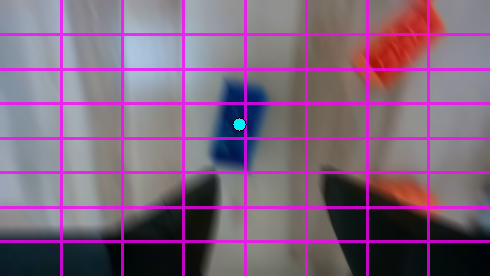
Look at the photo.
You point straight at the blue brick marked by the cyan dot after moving 17 millimetres left and 2 millimetres up.
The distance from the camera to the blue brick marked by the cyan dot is 190 millimetres.
